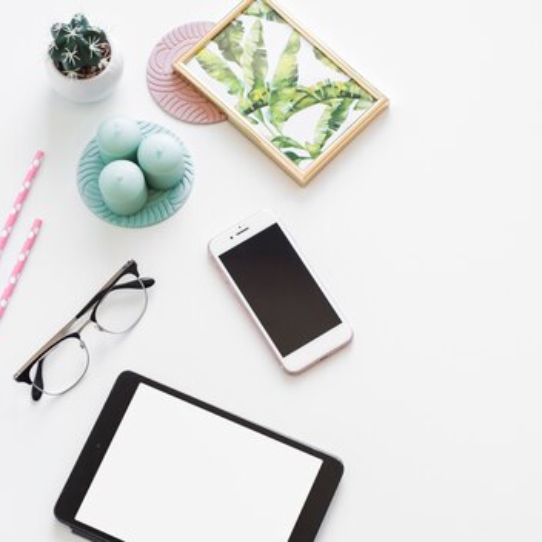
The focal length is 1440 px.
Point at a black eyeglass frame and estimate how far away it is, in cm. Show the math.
Location: (77, 328)
Edges: (26, 384), (137, 273)
Size in the image = √((137 − 26)² + (384 − 273)²) = 157 px
Actual size ≈ 13.1 cm
Depth = focal length × actual size / size in the image = 1440 × 13.1 / 157 = 120.2 cm
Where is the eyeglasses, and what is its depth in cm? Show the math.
Location: (70, 342)
Edges: (31, 398), (142, 277)
Size in the image = √((142 − 31)² + (398 − 277)²) = 164 px
Actual size ≈ 13.7 cm
Depth = focal length × actual size / size in the image = 1440 × 13.7 / 164 = 120.3 cm
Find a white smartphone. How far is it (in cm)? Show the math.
Location: (279, 291)
Edges: (234, 225), (324, 357)
Size in the image = √((324 − 234)² + (357 − 225)²) = 160 px
Actual size ≈ 13.6 cm
Depth = focal length × actual size / size in the image = 1440 × 13.6 / 160 = 122.4 cm
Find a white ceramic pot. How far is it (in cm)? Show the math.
Location: (91, 83)
Edges: (51, 86), (123, 70)
Size in the image = √((123 − 51)² + (86 − 70)²) = 74 px
Actual size ≈ 6.3 cm
Depth = focal length × actual size / size in the image = 1440 × 6.3 / 74 = 122.6 cm
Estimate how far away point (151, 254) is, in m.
1.23
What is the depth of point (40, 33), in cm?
126.3
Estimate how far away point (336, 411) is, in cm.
121.8
